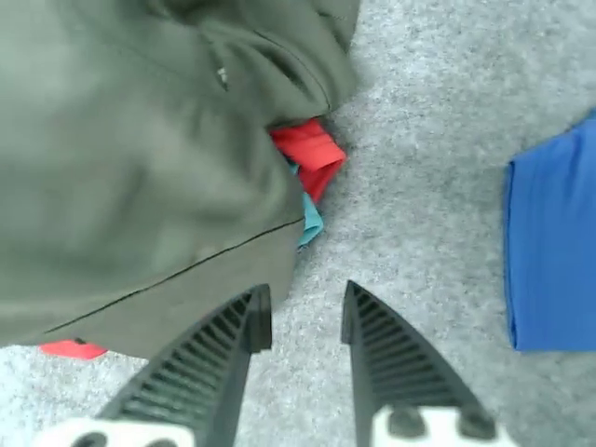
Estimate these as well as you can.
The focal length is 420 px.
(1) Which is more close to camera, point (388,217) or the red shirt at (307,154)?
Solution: the red shirt at (307,154)
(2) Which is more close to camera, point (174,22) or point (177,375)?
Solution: point (177,375)
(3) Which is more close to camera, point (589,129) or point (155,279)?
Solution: point (155,279)
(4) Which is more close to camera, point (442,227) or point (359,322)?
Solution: point (359,322)
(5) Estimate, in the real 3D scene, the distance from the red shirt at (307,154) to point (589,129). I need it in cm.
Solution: The distance is about 15.5 cm.
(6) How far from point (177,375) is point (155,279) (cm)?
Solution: Straight line: 6.6 cm.
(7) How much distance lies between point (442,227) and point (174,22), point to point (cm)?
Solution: About 17.0 cm.
